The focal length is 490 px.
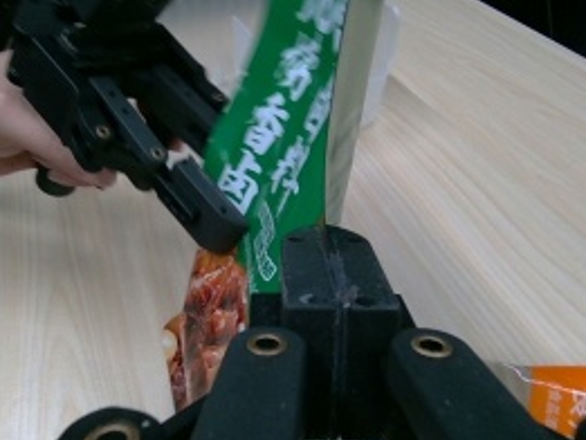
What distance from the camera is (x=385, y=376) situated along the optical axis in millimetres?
76

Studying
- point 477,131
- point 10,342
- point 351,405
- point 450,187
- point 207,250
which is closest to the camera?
point 351,405

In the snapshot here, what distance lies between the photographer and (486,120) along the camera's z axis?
43.4 centimetres

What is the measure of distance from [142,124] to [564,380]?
0.206 m

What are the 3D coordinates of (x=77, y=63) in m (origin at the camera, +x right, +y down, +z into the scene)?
(-0.089, -0.064, 0.198)

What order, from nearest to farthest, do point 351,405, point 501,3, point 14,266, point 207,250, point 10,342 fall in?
point 351,405
point 207,250
point 10,342
point 14,266
point 501,3

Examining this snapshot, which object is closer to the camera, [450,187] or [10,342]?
[10,342]

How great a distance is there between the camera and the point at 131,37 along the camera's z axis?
0.227m

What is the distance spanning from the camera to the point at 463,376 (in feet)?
0.211

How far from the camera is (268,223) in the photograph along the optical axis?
0.611ft

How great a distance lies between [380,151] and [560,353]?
0.198m

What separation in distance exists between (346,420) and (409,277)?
23.8 cm

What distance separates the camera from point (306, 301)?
7.8 cm

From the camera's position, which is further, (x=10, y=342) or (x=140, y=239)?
(x=140, y=239)

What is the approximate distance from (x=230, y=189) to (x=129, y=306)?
0.432 ft

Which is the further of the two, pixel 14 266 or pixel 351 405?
pixel 14 266

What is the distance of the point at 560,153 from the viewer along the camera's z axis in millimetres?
401

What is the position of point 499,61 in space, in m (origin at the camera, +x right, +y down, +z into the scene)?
(0.212, -0.163, 0.513)

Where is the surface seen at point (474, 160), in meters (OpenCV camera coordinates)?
(0.143, -0.047, 0.394)

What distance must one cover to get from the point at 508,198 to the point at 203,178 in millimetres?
252

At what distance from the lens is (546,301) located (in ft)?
0.964

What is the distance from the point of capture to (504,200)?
35.9 cm

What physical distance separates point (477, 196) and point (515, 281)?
0.079 meters
